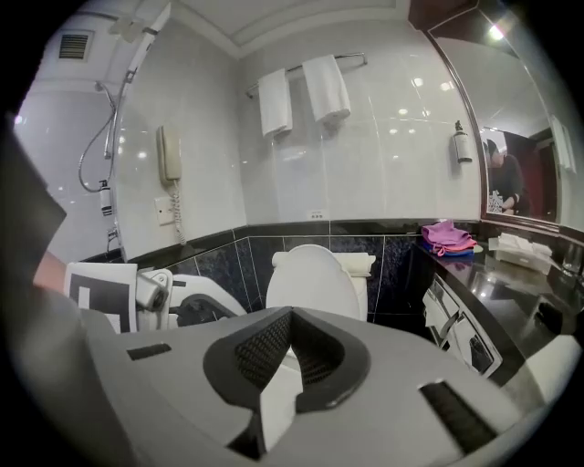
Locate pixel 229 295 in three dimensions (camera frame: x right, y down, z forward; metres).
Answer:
(-0.084, 0.076, 0.165)

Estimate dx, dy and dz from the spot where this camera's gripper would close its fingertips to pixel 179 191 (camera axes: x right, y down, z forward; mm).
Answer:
(-376, -212, 268)

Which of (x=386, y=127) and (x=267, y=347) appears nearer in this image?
(x=267, y=347)

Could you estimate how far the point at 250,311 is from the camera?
76.9 centimetres

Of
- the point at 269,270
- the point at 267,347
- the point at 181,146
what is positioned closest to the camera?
the point at 267,347

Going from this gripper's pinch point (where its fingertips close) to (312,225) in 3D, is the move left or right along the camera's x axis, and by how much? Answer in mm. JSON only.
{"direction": "right", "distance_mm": 93}

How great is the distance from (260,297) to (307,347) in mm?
879

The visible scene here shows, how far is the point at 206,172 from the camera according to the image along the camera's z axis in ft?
1.664

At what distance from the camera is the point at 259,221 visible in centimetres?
71.7

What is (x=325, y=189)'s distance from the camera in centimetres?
54.7

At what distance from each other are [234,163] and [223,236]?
1.269 feet

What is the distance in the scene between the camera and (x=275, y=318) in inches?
3.57

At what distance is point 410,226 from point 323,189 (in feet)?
1.256

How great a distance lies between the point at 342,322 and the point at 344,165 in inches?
22.28

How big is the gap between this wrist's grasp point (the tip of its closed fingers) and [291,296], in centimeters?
40.1

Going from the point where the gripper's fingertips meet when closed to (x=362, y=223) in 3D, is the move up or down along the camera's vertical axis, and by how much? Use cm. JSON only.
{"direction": "up", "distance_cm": 11.1}

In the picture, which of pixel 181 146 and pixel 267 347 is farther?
pixel 181 146

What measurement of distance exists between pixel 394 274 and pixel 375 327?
604 mm

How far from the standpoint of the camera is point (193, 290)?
0.442ft

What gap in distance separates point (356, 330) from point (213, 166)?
0.718 meters

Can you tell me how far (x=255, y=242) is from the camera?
0.761 metres

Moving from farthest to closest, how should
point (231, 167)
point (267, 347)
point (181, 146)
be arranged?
point (231, 167) > point (181, 146) > point (267, 347)

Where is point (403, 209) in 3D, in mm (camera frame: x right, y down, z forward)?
(427, -111, 445)

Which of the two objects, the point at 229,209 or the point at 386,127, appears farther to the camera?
the point at 229,209

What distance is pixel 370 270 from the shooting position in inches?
21.68

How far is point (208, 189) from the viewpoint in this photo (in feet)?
1.721

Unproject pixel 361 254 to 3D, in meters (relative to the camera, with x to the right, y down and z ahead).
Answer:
(0.272, 0.063, 0.513)
